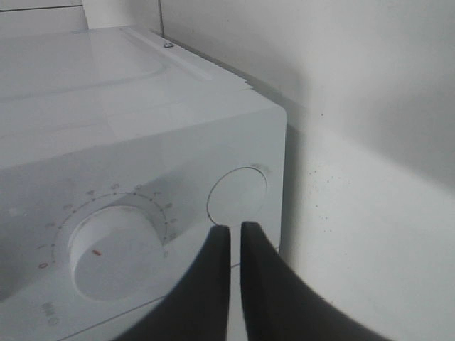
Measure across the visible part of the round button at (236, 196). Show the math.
True size ≈ 3.2 cm
Edge pixels: (208, 206), (266, 187)
Size in pixels = √((266 - 208)² + (206 - 187)²) = 61 px
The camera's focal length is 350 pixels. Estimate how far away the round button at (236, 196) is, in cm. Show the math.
Distance from the camera = focal length × true size / size in pixels = 350 × 3.2 / 61 = 18.4 cm
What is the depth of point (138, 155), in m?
0.145
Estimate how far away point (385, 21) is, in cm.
13.7
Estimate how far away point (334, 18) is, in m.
0.160
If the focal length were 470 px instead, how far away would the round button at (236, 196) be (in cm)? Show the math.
Distance from the camera = focal length × true size / size in pixels = 470 × 3.2 / 61 = 24.7 cm
